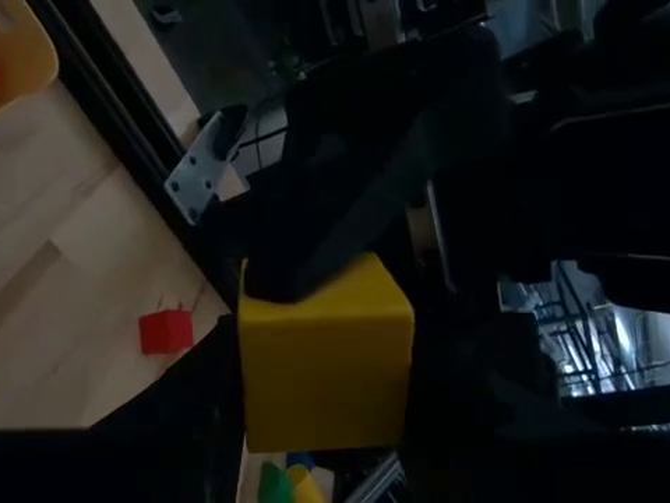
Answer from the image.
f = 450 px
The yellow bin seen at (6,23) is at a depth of 276 mm.
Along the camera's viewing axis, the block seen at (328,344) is 77 mm out.
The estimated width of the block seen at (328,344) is 30 mm.
